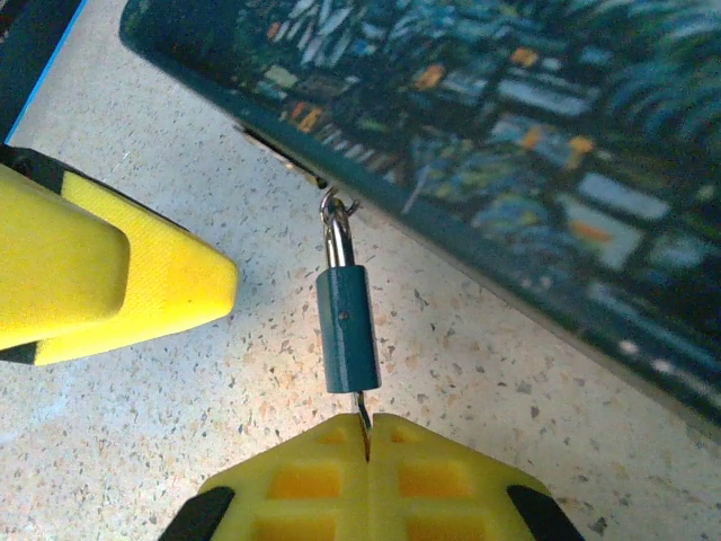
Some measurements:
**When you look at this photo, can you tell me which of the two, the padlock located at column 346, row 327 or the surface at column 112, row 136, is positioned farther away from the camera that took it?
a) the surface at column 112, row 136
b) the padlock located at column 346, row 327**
a)

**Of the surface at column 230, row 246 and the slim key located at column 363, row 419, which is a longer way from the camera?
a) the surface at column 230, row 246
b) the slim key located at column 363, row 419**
a)

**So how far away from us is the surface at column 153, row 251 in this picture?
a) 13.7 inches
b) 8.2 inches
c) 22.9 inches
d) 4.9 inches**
d)

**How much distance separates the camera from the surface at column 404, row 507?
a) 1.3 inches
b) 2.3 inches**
b)

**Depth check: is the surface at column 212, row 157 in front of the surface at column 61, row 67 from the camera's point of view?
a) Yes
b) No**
a)

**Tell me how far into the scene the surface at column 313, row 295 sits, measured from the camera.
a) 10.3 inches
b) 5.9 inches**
b)

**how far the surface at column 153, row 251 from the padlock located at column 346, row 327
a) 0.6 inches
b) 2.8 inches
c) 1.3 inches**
b)

